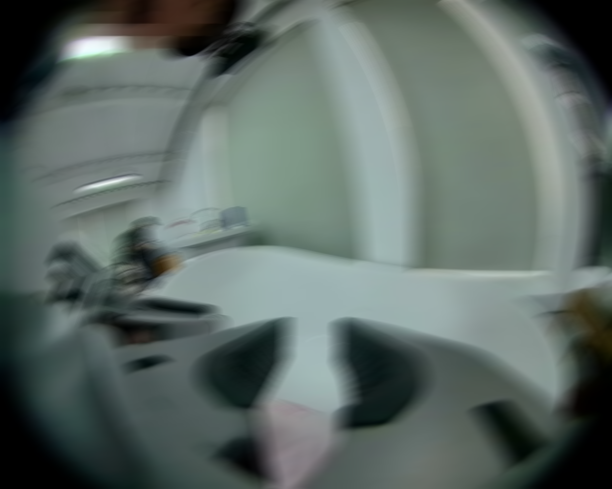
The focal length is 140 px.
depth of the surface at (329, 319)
26 inches

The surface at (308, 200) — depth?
34 inches

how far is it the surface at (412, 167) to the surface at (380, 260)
18 inches

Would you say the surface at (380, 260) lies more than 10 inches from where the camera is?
yes

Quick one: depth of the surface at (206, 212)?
60 inches

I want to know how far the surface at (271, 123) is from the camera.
34 inches

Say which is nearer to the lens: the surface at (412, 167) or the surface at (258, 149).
the surface at (412, 167)

